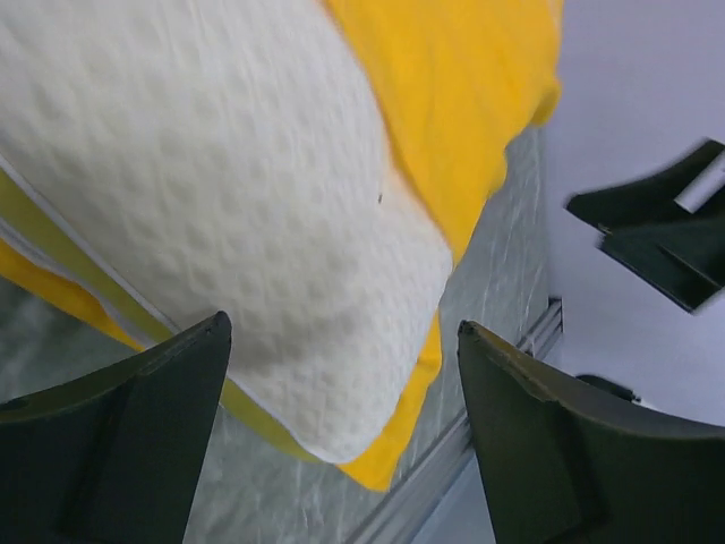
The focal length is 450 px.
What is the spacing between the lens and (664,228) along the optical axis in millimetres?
288

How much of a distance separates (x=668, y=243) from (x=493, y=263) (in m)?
0.28

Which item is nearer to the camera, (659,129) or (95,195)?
(95,195)

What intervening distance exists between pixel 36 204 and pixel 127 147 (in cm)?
3.0

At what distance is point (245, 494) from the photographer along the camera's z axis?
0.28m

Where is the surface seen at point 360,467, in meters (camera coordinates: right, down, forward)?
(0.000, 0.161, 0.369)

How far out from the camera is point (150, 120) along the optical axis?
139 mm

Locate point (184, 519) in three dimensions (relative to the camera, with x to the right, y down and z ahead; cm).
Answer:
(-4.6, 6.3, 11.3)

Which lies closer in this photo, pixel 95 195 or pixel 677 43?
pixel 95 195

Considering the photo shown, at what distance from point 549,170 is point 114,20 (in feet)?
2.50

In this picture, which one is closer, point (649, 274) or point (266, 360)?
point (266, 360)

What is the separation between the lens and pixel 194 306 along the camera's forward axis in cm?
15.9

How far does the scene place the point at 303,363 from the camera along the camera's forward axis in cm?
19.7

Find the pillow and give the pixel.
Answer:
[228, 193]

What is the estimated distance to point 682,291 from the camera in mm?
299

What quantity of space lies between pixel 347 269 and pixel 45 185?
119 mm

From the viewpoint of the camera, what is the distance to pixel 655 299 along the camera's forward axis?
73.4 centimetres

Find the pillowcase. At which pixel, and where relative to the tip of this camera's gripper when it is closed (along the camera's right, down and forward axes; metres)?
(453, 92), offset (0.066, -0.136, 0.137)

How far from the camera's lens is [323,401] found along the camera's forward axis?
8.22 inches
